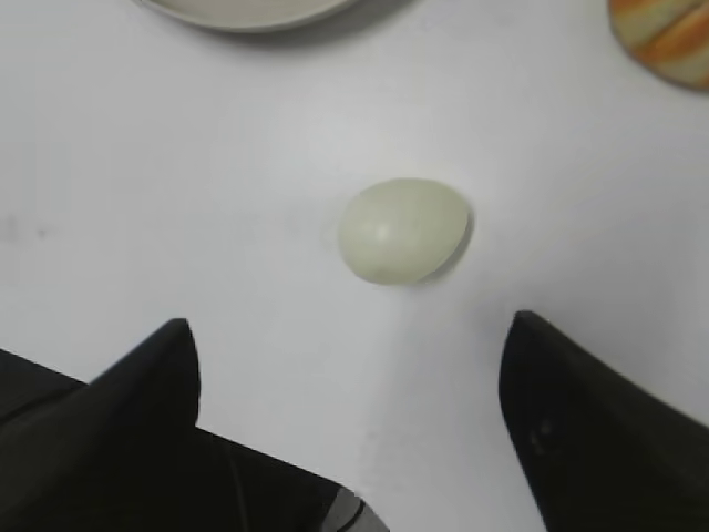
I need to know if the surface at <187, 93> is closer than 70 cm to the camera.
yep

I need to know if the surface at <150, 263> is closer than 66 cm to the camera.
yep

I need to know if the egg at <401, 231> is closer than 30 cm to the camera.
yep

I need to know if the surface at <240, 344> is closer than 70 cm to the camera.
yep

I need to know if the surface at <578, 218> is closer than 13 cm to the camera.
nope

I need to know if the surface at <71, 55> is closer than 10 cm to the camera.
nope

